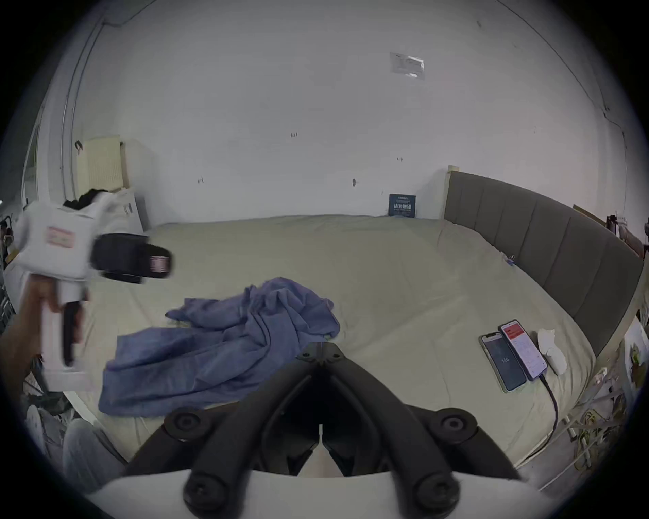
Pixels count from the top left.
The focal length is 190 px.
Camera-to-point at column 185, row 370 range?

I'd estimate 24.8cm.

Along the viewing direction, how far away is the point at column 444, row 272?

51.0cm or so.

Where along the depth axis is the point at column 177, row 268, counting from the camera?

The depth is 55.3cm.

